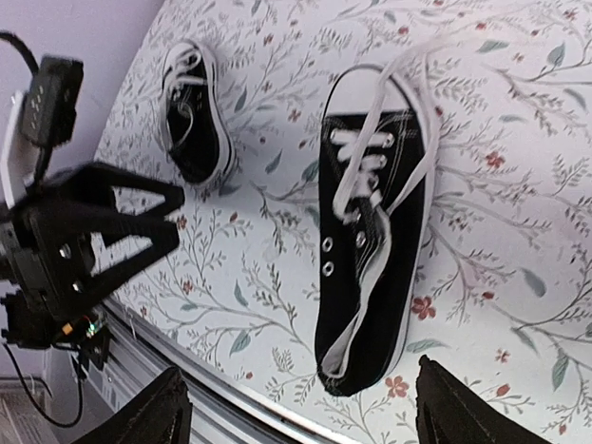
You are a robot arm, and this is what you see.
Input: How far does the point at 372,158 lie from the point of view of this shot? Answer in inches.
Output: 8.8 inches
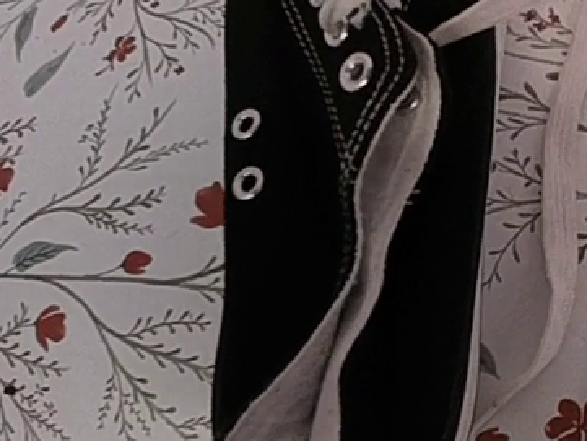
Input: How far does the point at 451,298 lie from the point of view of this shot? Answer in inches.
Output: 4.6 inches
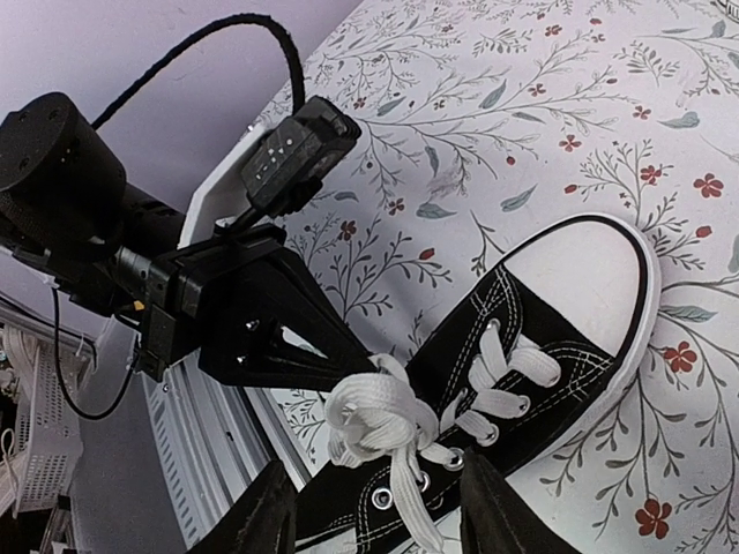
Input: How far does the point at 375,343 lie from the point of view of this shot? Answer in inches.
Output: 9.8 inches
